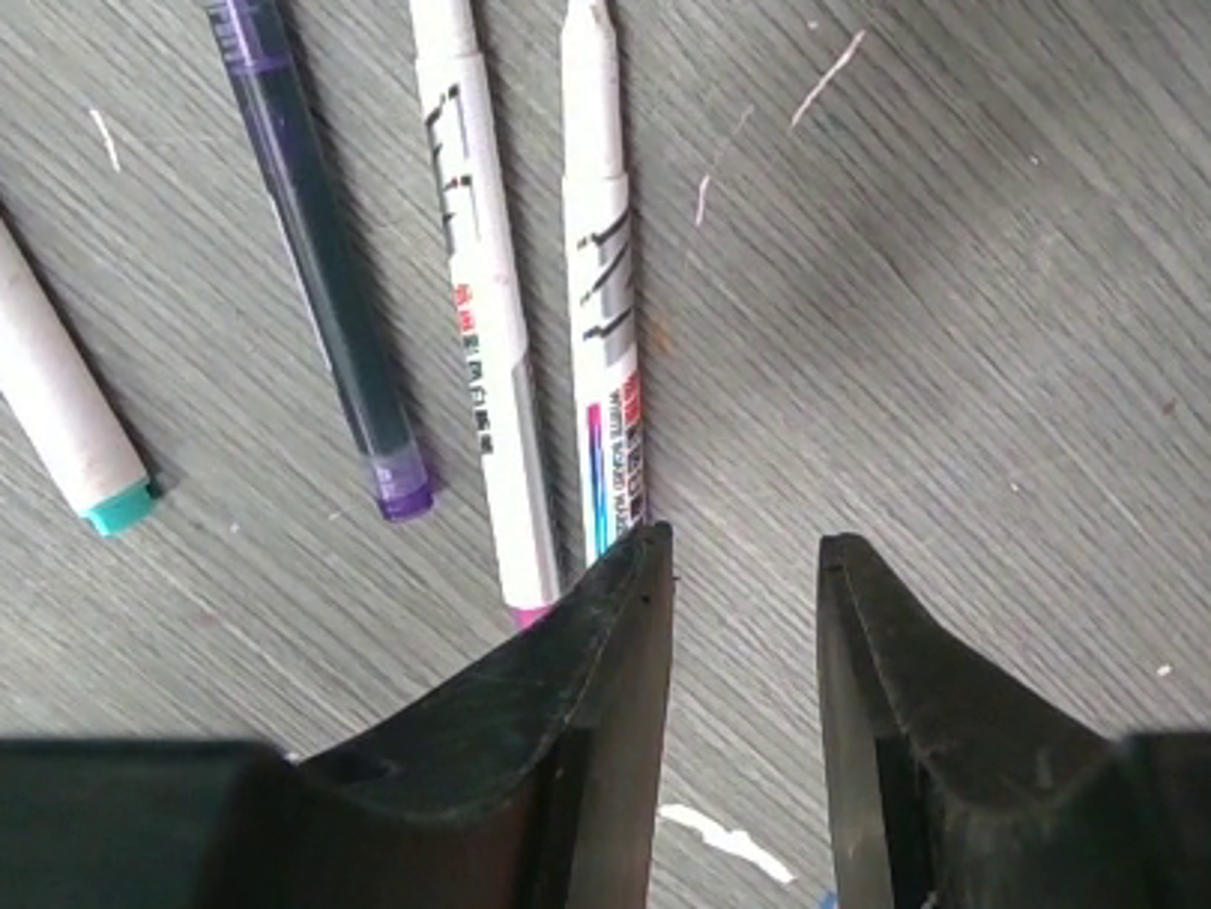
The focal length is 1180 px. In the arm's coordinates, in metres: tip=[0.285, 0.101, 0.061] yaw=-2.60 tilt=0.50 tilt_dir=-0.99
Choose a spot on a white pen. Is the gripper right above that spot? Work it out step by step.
White pen: pixel (453, 73)
Spot straight below the gripper: (753, 408)
Offset right in the picture ≈ -0.042 m
Offset up in the picture ≈ 0.056 m
Picture right, in the arm's axes = (cos(yaw), sin(yaw)) = (cos(-2.60), sin(-2.60)) = (-0.857, -0.516)
Picture up, in the arm's axes = (-sin(yaw), cos(yaw)) = (0.516, -0.857)
Move = offset right × picture right + offset up × picture up = -0.042 × (-0.857, -0.516) + 0.056 × (0.516, -0.857) = (0.065, -0.026) m
Goal = tip + move = (0.285, 0.101) + (0.065, -0.026) = (0.350, 0.075) m
Length of the move = √(0.065² + (-0.026)²) = 0.070 m
Lined up (within 0.02 m)? 0.070 ≥ 0.02, so no
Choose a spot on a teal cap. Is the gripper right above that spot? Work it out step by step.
Teal cap: pixel (127, 506)
Spot straight below the gripper: (753, 408)
Offset right in the picture ≈ -0.109 m
Offset up in the picture ≈ -0.016 m
Picture right, in the arm's axes = (cos(yaw), sin(yaw)) = (cos(-2.60), sin(-2.60)) = (-0.857, -0.516)
Picture up, in the arm's axes = (-sin(yaw), cos(yaw)) = (0.516, -0.857)
Move = offset right × picture right + offset up × picture up = -0.109 × (-0.857, -0.516) + (-0.016) × (0.516, -0.857) = (0.085, 0.070) m
Goal = tip + move = (0.285, 0.101) + (0.085, 0.070) = (0.370, 0.171) m
Length of the move = √(0.085² + 0.070²) = 0.110 m
Lined up (within 0.02 m)? 0.110 ≥ 0.02, so no
